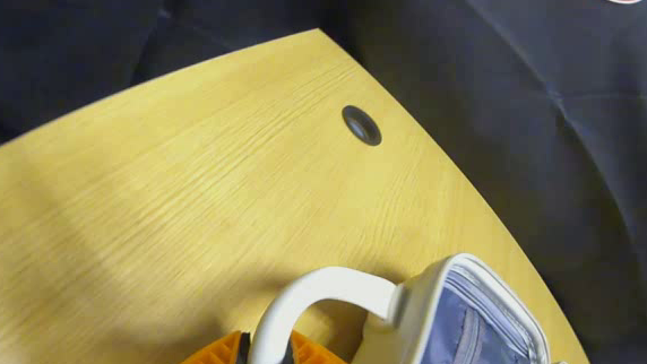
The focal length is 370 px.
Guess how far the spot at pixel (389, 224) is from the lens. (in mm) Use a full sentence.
Along the camera's viewing axis, the spot at pixel (389, 224) is 287 mm out.

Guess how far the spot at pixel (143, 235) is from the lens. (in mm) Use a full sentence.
Along the camera's viewing axis, the spot at pixel (143, 235) is 148 mm out.

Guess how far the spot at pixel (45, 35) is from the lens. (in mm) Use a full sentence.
Along the camera's viewing axis, the spot at pixel (45, 35) is 338 mm out.

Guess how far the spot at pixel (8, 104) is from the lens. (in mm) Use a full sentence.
Along the camera's viewing axis, the spot at pixel (8, 104) is 396 mm out.

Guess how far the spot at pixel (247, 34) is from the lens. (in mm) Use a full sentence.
Along the camera's viewing axis, the spot at pixel (247, 34) is 462 mm out.

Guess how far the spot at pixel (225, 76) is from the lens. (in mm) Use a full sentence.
Along the camera's viewing axis, the spot at pixel (225, 76) is 249 mm out.

